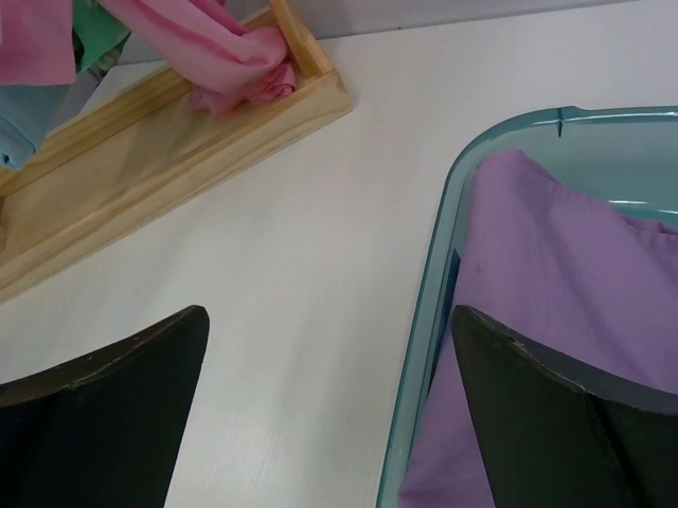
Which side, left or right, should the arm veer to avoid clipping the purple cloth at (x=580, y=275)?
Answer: Left.
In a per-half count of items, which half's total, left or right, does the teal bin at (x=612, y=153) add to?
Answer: Right.
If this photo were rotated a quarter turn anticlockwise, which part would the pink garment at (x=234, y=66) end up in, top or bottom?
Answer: Bottom.
